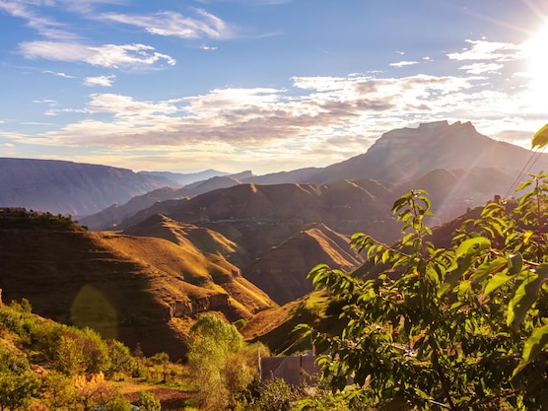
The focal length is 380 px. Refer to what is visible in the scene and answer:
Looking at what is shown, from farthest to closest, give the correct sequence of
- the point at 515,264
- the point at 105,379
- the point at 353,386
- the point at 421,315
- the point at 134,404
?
the point at 105,379, the point at 134,404, the point at 353,386, the point at 421,315, the point at 515,264

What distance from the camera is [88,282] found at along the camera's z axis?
7841 centimetres

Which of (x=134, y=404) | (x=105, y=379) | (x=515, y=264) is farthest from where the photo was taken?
(x=105, y=379)

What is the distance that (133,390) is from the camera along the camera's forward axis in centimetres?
4297

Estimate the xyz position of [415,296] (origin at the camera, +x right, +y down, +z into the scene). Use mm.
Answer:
(1464, 937, 3878)

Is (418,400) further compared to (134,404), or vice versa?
(134,404)

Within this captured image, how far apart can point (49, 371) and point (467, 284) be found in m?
39.0

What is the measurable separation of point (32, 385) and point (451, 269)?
29.6 m

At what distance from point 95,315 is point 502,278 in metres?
80.0

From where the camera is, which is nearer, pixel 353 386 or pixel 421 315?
pixel 421 315

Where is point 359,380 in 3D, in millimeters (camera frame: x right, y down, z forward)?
(969, 1987, 4274)

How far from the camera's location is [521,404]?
441 centimetres

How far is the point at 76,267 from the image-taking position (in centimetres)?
8110

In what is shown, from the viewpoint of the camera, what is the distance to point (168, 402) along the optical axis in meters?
40.9

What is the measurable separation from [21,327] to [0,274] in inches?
1660

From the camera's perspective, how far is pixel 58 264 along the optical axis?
80.7 meters

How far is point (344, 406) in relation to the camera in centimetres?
946

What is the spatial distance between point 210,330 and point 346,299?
57983mm

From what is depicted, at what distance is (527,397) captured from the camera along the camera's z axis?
3213 millimetres

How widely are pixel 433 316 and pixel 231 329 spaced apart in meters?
61.0

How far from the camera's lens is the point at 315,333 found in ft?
15.5

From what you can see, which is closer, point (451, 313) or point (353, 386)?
point (451, 313)

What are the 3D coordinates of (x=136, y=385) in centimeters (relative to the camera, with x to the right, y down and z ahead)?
(-1639, 2157, 4603)
